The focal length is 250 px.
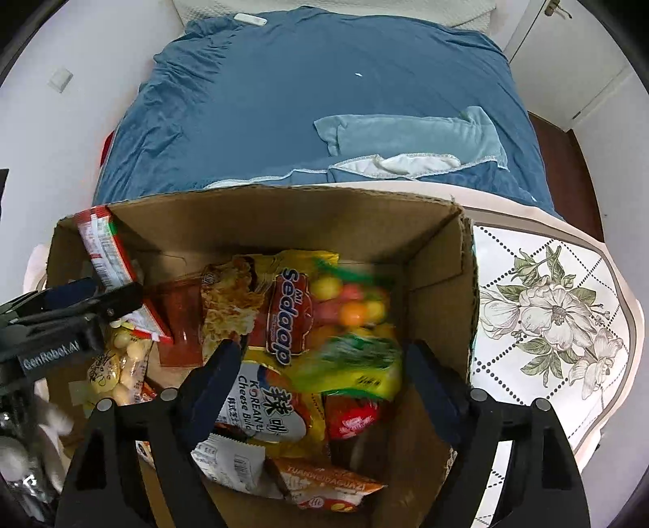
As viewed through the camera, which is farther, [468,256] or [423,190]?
[423,190]

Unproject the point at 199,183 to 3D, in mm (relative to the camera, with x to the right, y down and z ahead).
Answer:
(-320, -236, 564)

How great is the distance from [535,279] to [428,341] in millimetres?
148

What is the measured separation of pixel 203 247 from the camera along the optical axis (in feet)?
0.624

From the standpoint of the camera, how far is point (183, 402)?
66 mm

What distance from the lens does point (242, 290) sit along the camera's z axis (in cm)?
17.9

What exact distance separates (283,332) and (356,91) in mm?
719

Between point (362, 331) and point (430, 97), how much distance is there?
2.484ft

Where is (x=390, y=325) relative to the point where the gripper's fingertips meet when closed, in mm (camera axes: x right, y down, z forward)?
(44, -3, 31)

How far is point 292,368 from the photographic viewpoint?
154mm

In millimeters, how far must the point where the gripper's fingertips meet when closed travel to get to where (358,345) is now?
34

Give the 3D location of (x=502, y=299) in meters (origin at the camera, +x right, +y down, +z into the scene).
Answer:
(0.153, 0.021, 0.173)

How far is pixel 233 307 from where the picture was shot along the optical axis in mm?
174

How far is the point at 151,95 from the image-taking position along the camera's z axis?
573 mm

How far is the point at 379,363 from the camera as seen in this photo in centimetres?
15.3

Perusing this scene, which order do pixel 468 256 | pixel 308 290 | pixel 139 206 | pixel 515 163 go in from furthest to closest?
pixel 515 163 → pixel 308 290 → pixel 139 206 → pixel 468 256

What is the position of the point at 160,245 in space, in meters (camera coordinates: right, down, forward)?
(-0.148, -0.026, 0.194)

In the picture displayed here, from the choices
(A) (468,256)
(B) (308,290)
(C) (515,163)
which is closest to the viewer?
(A) (468,256)

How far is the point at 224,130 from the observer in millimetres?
601

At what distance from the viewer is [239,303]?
174mm

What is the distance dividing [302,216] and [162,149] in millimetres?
772

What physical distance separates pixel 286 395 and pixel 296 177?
15.89 inches

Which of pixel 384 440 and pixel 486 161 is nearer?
pixel 384 440

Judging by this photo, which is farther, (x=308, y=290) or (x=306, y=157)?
(x=306, y=157)

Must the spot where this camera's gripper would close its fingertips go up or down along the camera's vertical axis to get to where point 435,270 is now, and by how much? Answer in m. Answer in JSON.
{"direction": "up", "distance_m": 0.039}

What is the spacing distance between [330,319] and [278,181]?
0.390 m

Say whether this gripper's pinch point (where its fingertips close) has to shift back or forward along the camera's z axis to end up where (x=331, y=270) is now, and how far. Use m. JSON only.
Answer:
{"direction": "forward", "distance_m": 0.043}
